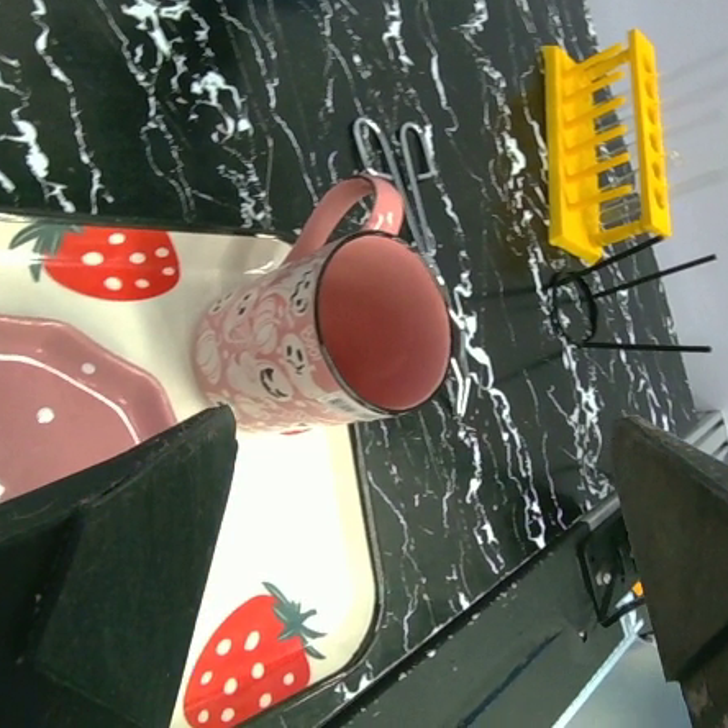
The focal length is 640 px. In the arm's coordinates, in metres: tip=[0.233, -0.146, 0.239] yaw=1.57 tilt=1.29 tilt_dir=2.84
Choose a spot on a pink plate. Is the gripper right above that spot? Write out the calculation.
Pink plate: at (22, 404)
Going straight down, the gripper lands at: (88, 475)
Gap right in the image ≈ -0.036 m
Gap up in the image ≈ 0.028 m
Image right, in the arm's axes = (cos(yaw), sin(yaw)) = (cos(1.57), sin(1.57)) = (0.001, 1.000)
Image up, in the arm's axes = (-sin(yaw), cos(yaw)) = (-1.000, 0.001)
Move = gap right × image right + gap up × image up = -0.036 × (0.001, 1.000) + 0.028 × (-1.000, 0.001) = (-0.028, -0.036) m
Target = tip + move = (0.233, -0.146) + (-0.028, -0.036) = (0.205, -0.182) m
Distance to move = √((-0.028)² + (-0.036)²) = 0.046 m
Lined up (within 0.02 m)? 0.046 ≥ 0.02, so no
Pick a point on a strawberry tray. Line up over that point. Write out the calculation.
Strawberry tray: at (287, 612)
Going straight down, the gripper lands at: (88, 475)
Gap right in the image ≈ 0.115 m
Gap up in the image ≈ -0.068 m
Image right, in the arm's axes = (cos(yaw), sin(yaw)) = (cos(1.57), sin(1.57)) = (0.001, 1.000)
Image up, in the arm's axes = (-sin(yaw), cos(yaw)) = (-1.000, 0.001)
Move = gap right × image right + gap up × image up = 0.115 × (0.001, 1.000) + (-0.068) × (-1.000, 0.001) = (0.068, 0.115) m
Target = tip + move = (0.233, -0.146) + (0.068, 0.115) = (0.301, -0.031) m
Distance to move = √(0.068² + 0.115²) = 0.134 m
Already lined up (within 0.02 m)? 0.134 ≥ 0.02, so no
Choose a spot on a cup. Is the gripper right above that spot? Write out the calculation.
Cup: at (338, 338)
Going straight down, the gripper lands at: (88, 475)
Gap right in the image ≈ 0.112 m
Gap up in the image ≈ 0.085 m
Image right, in the arm's axes = (cos(yaw), sin(yaw)) = (cos(1.57), sin(1.57)) = (0.001, 1.000)
Image up, in the arm's axes = (-sin(yaw), cos(yaw)) = (-1.000, 0.001)
Move = gap right × image right + gap up × image up = 0.112 × (0.001, 1.000) + 0.085 × (-1.000, 0.001) = (-0.085, 0.112) m
Target = tip + move = (0.233, -0.146) + (-0.085, 0.112) = (0.148, -0.034) m
Distance to move = √((-0.085)² + 0.112²) = 0.141 m
Lined up (within 0.02 m)? 0.141 ≥ 0.02, so no
